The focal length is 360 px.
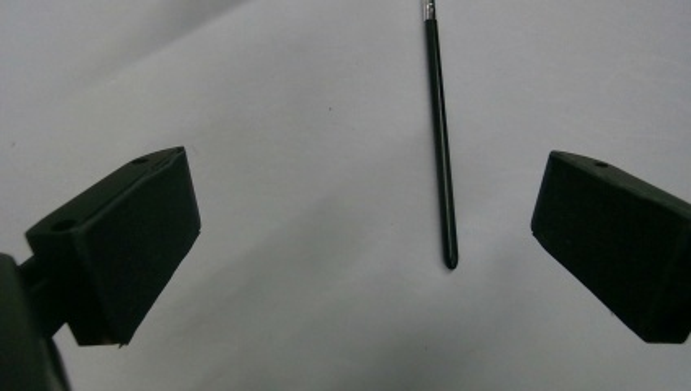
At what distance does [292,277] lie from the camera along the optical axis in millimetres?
138

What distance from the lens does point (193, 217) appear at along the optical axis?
0.09 meters

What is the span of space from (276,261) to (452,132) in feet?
0.30

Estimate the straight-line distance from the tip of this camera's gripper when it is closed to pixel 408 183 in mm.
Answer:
47

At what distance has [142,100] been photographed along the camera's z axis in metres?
0.16

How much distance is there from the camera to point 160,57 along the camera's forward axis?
162mm

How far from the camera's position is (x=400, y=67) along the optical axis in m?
0.16

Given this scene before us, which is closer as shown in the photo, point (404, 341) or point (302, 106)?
point (404, 341)

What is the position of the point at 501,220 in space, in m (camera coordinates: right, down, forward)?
(0.064, 0.010, 0.146)

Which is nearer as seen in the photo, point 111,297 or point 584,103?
point 111,297

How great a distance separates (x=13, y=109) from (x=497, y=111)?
21.4 centimetres

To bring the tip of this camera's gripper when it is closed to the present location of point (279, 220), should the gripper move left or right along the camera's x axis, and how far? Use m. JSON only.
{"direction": "left", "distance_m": 0.032}

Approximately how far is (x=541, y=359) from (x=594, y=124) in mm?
104

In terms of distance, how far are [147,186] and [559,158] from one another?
93 millimetres

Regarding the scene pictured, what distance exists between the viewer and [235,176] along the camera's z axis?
148mm

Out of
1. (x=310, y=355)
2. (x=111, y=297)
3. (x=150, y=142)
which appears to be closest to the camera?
(x=111, y=297)

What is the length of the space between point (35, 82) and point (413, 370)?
20.3 cm

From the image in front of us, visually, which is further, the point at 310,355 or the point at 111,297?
the point at 310,355

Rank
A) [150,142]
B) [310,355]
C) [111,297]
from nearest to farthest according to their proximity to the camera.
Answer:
[111,297]
[310,355]
[150,142]

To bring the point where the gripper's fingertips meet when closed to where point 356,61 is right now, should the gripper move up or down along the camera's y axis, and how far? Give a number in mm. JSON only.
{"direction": "up", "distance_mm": 58}

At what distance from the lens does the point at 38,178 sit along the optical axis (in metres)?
0.15

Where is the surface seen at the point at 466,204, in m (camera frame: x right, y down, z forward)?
(0.050, 0.004, 0.147)

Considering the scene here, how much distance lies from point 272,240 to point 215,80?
78mm

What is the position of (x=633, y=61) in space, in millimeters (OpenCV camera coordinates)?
(137, -64, 167)

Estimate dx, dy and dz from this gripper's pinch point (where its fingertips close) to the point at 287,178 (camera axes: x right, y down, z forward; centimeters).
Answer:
(-2.9, -0.3, 4.1)

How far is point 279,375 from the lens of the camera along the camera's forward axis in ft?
0.42

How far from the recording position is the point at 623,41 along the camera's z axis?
17.0cm
